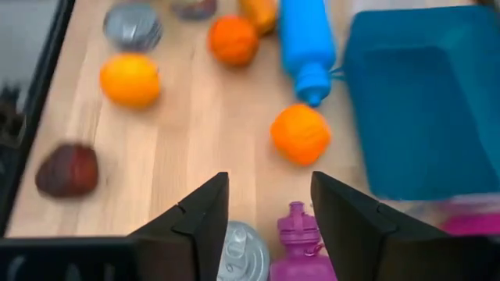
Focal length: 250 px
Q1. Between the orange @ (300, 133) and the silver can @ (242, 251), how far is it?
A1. 14.9cm

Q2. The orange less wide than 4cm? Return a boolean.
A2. false

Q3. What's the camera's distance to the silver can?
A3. 28.7cm

